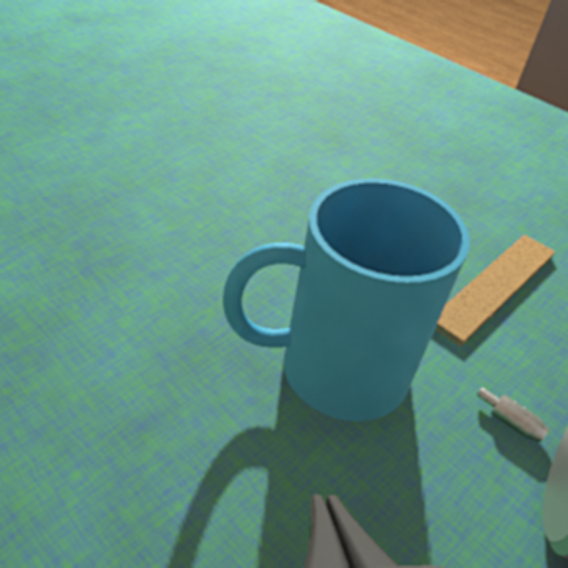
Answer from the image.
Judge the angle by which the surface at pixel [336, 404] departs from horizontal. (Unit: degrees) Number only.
90
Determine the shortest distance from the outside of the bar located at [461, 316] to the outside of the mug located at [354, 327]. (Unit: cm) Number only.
3
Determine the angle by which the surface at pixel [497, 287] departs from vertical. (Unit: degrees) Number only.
90
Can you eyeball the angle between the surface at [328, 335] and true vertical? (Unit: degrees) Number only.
0
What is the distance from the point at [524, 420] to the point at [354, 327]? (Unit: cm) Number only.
11
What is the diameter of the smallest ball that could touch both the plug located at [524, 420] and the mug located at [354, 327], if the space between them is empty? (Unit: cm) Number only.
3
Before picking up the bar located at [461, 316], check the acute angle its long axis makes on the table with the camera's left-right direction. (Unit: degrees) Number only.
48
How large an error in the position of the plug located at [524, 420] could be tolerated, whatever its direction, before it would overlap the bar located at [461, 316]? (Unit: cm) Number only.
3
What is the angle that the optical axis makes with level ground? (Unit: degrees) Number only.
45
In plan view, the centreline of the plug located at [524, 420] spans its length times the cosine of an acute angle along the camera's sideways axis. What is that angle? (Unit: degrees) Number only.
41
